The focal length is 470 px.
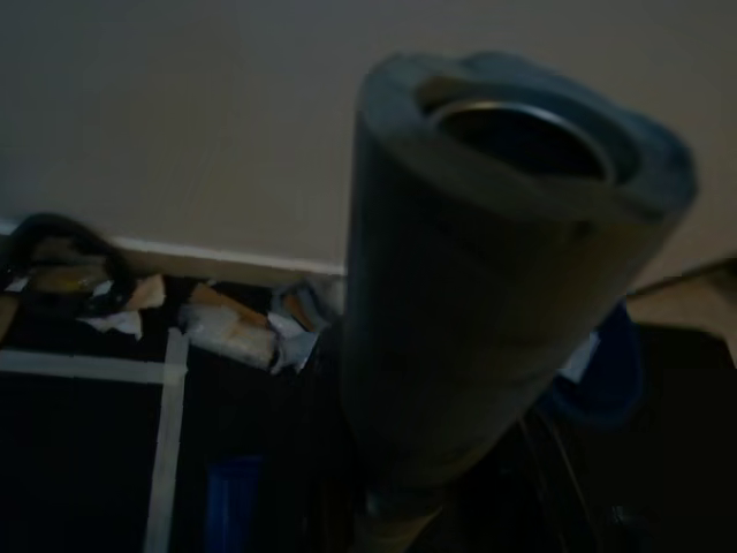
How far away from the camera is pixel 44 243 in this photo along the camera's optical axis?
0.582 m

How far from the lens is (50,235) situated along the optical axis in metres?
0.566

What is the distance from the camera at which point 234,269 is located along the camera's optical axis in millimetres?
689

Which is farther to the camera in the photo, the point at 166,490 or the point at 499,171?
the point at 166,490

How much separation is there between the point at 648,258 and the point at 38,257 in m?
0.713

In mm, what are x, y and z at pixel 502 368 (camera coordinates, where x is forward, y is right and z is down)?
(59, 17, 12)

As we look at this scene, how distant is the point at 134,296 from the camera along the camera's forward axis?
647mm

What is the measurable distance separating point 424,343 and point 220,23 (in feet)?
1.086

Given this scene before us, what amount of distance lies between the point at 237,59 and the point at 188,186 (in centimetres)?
19.0

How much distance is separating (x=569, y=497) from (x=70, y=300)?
0.707 m

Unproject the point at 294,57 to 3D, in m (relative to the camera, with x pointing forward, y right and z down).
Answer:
(0.342, -0.056, -0.160)

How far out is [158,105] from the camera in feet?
1.270

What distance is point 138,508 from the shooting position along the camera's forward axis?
596 mm

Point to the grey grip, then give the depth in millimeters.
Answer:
[484, 287], 54 millimeters

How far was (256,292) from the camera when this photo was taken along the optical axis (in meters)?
0.740

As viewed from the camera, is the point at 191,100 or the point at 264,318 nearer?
the point at 191,100

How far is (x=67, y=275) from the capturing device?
0.624 m

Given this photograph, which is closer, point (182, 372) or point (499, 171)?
point (499, 171)
